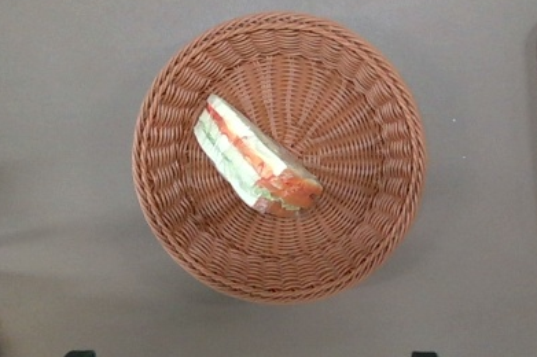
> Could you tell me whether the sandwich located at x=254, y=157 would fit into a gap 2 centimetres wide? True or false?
false
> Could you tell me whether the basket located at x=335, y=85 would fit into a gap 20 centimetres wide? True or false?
false
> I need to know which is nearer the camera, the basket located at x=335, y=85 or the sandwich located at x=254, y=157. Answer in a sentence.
Checking the basket located at x=335, y=85 against the sandwich located at x=254, y=157, the one with less depth is the sandwich.
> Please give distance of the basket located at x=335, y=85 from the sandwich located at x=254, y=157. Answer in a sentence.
distance from the basket located at x=335, y=85 to the sandwich located at x=254, y=157 is roughly 13.9 centimetres
